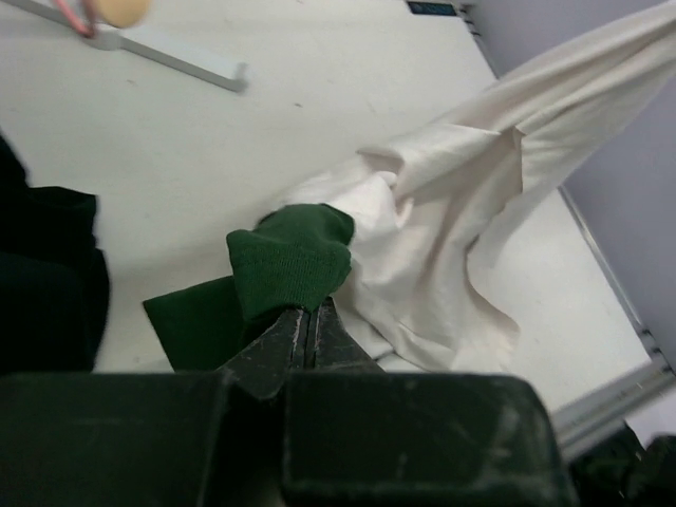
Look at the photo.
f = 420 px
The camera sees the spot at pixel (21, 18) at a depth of 18.9in.
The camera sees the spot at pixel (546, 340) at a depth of 21.5in.
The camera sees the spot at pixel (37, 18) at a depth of 19.2in.
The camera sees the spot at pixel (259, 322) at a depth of 5.4in.
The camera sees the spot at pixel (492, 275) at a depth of 21.9in.
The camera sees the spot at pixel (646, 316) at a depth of 25.4in.
